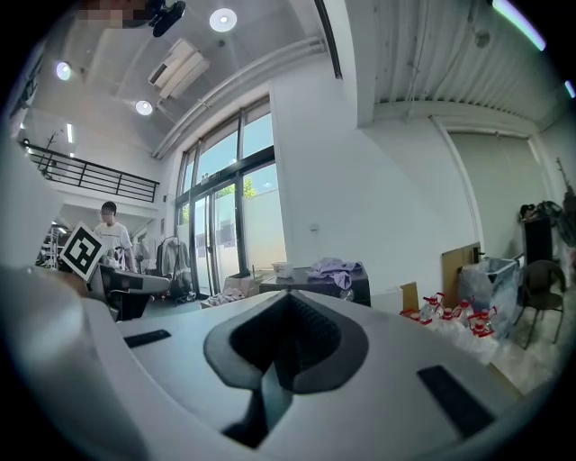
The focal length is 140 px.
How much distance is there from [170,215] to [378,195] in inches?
203.03

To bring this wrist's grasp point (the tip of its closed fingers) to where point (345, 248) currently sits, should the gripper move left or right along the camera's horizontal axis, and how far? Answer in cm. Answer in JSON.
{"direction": "right", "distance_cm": 58.4}

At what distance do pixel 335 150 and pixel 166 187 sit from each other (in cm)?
510.8

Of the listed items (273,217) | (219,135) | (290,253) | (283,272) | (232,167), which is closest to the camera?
(283,272)

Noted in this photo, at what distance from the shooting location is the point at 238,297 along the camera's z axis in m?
1.437

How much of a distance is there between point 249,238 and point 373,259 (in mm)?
1893

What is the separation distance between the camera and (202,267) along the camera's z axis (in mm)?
2804

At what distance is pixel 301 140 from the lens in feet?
5.560

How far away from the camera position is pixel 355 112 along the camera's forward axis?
141.4 cm

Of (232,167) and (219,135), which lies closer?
(232,167)

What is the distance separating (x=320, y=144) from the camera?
5.172ft

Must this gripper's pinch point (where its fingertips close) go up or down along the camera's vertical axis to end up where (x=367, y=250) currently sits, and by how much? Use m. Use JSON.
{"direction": "down", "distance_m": 0.199}

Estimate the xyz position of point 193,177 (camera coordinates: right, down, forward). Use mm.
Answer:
(-2808, -1409, 3326)

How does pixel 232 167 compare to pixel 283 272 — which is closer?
pixel 283 272

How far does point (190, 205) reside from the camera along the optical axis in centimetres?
313.8

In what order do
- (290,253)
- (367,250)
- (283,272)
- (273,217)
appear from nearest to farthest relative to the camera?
(283,272), (367,250), (290,253), (273,217)

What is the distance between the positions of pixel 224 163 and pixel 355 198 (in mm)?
2951

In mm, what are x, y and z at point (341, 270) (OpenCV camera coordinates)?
(289, 252, 728)

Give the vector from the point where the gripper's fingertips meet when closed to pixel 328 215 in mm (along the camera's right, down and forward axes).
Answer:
(421, -173, 1371)

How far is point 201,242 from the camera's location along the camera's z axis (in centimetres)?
288.3

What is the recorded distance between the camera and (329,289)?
1.927ft

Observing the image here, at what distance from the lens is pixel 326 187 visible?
151.0 cm

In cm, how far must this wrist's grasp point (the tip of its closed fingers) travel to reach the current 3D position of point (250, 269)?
234.9

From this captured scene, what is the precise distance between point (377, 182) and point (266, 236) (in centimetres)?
171.2

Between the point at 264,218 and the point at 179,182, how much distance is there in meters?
3.895

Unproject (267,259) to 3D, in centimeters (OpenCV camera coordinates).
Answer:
(-36.9, 53.5, 211.8)

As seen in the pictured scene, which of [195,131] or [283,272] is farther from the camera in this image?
[195,131]
